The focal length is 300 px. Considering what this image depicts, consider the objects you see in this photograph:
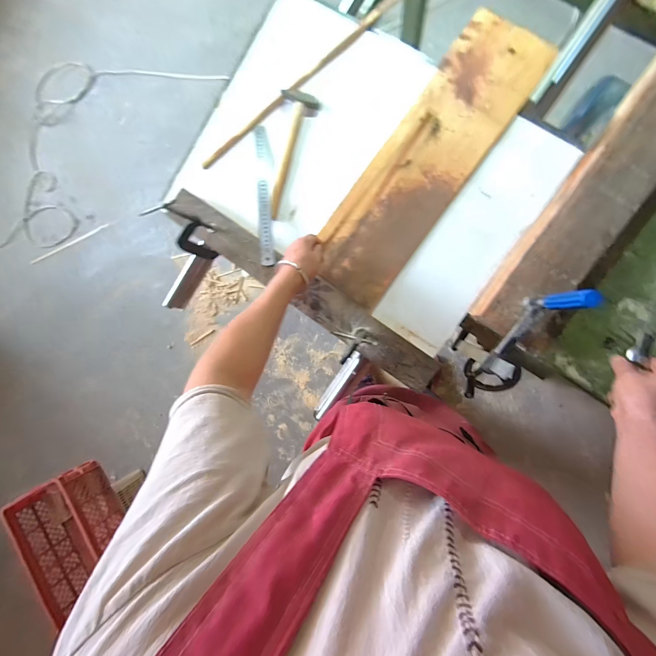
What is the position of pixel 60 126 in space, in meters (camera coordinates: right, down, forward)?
(-1.431, -1.079, 1.614)

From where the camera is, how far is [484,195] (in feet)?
2.057

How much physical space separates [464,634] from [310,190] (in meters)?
0.739

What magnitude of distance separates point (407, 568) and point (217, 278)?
1518 mm

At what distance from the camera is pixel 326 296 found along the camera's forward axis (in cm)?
63.4

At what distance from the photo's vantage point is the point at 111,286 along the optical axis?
5.474ft

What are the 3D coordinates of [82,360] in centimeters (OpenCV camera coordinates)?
(-139.4, 18.3, 171.2)

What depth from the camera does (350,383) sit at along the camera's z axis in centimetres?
71.8

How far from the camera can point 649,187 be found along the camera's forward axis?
1.810 feet

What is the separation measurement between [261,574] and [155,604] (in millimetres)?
54

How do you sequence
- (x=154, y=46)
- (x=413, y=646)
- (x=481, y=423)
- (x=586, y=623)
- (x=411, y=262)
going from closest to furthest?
1. (x=413, y=646)
2. (x=586, y=623)
3. (x=411, y=262)
4. (x=481, y=423)
5. (x=154, y=46)

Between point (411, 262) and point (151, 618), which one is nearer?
point (151, 618)

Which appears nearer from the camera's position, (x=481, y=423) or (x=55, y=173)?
(x=481, y=423)

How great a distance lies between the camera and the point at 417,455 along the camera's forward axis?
0.265 metres

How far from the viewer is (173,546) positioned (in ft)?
0.585

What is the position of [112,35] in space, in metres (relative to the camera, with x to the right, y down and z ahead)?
(-1.068, -1.445, 1.494)

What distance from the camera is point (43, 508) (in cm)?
134.9

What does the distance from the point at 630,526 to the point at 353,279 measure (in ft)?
1.772

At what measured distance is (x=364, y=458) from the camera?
259mm

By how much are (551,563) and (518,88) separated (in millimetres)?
780

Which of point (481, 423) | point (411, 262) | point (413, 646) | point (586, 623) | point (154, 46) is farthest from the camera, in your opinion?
point (154, 46)

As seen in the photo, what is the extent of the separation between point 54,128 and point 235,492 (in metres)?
2.307

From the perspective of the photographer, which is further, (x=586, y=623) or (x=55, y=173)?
(x=55, y=173)
